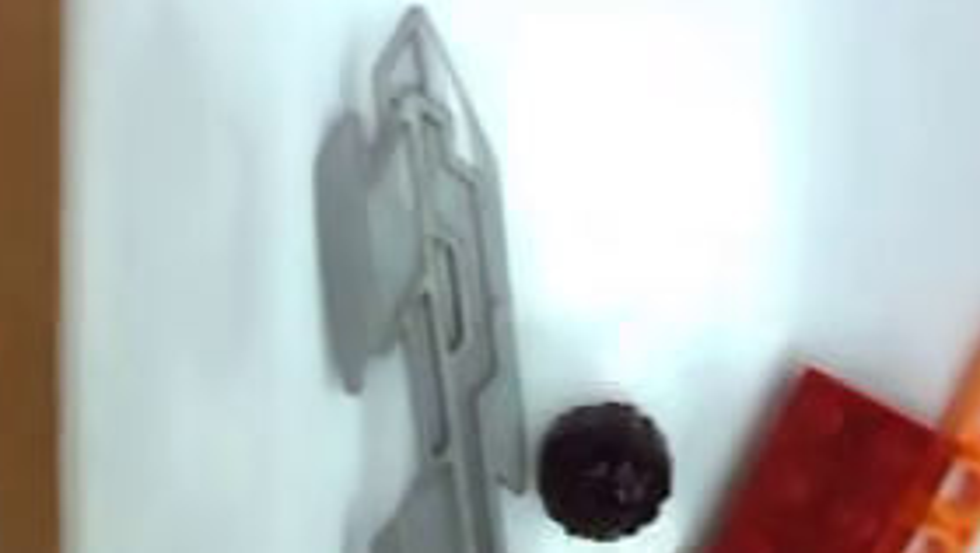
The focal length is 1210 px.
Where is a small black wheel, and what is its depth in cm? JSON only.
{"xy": [600, 474], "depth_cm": 19.2}
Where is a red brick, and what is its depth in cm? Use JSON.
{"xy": [806, 533], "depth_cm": 19.5}
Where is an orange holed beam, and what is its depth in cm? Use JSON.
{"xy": [953, 523], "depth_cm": 19.5}
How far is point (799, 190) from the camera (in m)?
0.195
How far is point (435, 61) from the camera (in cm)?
18.9
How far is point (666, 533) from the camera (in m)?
0.202
